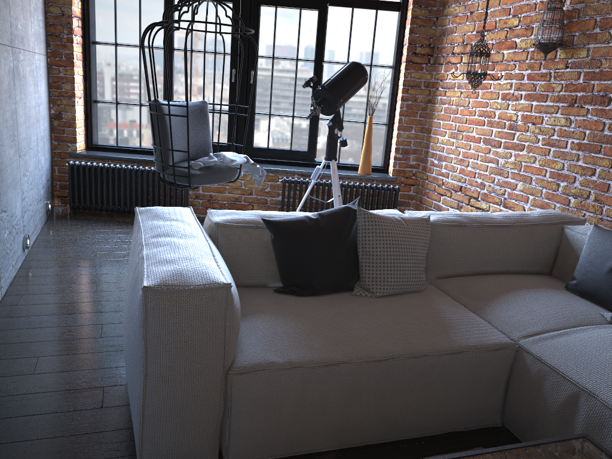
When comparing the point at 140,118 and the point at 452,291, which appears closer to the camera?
the point at 452,291

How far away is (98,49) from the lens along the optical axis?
38199 mm

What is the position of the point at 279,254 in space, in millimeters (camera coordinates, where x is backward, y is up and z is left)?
(-2222, -90, 112)

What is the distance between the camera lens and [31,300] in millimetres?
2907

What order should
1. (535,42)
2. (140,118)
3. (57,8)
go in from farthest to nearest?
(140,118)
(57,8)
(535,42)

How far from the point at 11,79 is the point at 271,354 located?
2.54m

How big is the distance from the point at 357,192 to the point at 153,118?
2.01m

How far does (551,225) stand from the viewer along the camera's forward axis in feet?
9.38

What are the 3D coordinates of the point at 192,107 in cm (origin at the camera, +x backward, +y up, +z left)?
(-358, 85, 76)

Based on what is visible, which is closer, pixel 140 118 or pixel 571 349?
pixel 571 349

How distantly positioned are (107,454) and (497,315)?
1.59m

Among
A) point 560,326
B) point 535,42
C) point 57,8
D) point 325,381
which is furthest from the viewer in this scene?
point 57,8

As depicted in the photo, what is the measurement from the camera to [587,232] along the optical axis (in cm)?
273

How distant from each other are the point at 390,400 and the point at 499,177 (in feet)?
8.07

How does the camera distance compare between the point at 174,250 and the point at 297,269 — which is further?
the point at 297,269

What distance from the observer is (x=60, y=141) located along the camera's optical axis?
482 cm

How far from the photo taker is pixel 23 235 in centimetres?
347

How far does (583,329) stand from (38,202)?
3.77 meters

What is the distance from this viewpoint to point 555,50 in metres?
3.31

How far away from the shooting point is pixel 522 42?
11.8 feet

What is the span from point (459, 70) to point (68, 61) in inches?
132

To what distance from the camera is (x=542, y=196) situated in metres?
3.43

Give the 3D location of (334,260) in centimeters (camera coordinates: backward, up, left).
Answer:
(-224, -12, -12)
